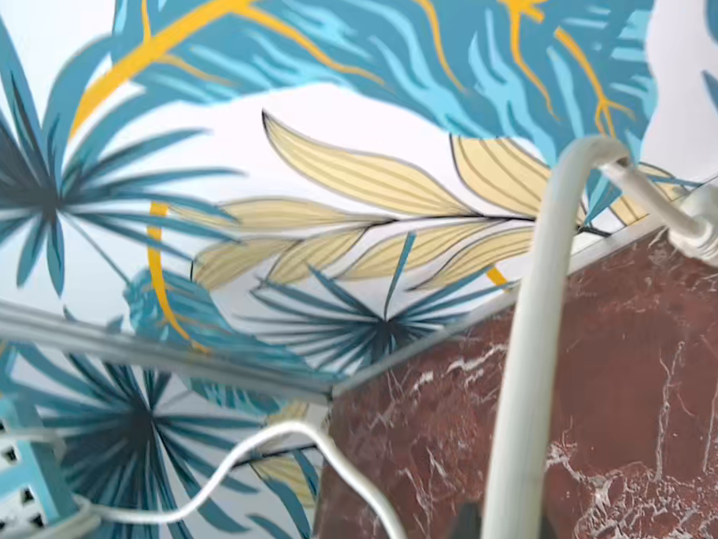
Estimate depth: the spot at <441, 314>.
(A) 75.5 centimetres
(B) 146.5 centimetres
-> A
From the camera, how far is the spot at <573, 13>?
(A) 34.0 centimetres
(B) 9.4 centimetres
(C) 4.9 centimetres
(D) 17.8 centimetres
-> A
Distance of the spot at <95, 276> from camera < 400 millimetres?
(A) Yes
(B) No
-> B
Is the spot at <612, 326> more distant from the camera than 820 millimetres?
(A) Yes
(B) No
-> B
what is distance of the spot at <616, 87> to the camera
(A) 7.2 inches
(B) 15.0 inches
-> B
